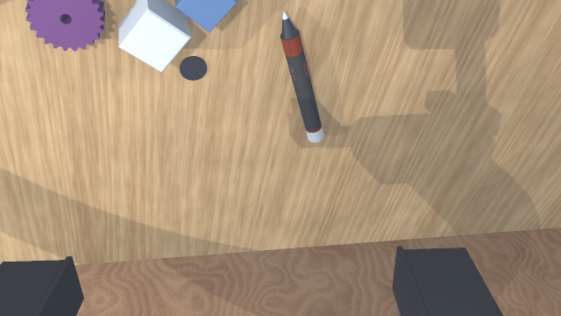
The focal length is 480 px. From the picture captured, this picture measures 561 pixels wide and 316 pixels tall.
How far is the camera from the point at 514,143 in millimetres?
587

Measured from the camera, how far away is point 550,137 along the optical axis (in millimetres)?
596

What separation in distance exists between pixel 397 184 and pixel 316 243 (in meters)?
0.132

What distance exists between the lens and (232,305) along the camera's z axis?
2.261 feet

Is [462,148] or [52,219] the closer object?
[52,219]

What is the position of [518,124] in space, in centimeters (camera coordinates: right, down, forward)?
(27.7, -3.9, 56.4)

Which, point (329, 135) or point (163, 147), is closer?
point (163, 147)

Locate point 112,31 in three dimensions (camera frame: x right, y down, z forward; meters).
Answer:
(-0.130, -0.098, 0.376)

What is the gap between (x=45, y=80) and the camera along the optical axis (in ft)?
1.281

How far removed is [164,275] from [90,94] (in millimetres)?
371

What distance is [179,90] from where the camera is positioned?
0.426m

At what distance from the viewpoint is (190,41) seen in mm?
397

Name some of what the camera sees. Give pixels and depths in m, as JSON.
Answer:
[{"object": "coin", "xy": [193, 68], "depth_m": 0.412}, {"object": "cube", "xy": [153, 32], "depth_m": 0.345}, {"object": "marker", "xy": [301, 79], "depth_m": 0.428}, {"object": "gear", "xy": [67, 21], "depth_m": 0.349}]

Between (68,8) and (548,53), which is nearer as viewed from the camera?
(68,8)

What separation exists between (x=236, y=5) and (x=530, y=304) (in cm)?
70.0

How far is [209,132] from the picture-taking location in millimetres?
466

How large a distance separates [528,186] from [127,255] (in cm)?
52.8

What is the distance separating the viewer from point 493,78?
0.505 meters
